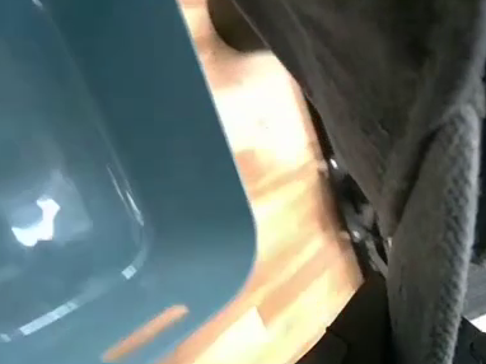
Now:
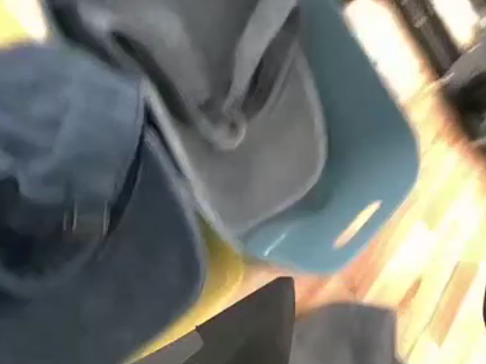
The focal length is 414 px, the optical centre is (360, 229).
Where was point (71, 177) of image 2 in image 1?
out of view
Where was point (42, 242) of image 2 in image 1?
out of view
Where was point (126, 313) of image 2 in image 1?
out of view
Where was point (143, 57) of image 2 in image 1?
out of view
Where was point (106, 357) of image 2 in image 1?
out of view
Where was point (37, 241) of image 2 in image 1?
out of view
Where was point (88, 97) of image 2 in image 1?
out of view
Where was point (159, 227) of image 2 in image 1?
out of view
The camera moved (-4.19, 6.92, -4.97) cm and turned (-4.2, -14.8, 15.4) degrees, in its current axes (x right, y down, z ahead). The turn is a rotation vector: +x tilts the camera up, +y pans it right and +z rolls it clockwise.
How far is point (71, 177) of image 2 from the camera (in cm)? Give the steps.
Same point in image 1: out of view, so can't triangulate
Depth ≈ 22.1 cm
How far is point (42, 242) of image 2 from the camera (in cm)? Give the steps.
Same point in image 1: out of view, so can't triangulate
Depth ≈ 22.7 cm
